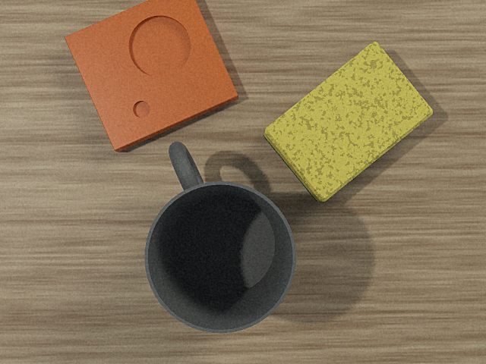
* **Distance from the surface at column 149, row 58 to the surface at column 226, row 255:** 5.7 inches
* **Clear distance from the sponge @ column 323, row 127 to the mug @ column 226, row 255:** 1.2 inches
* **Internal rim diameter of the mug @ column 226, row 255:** 3.1 inches
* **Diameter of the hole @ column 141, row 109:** 0.5 inches
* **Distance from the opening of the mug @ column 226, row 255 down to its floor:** 3.8 inches
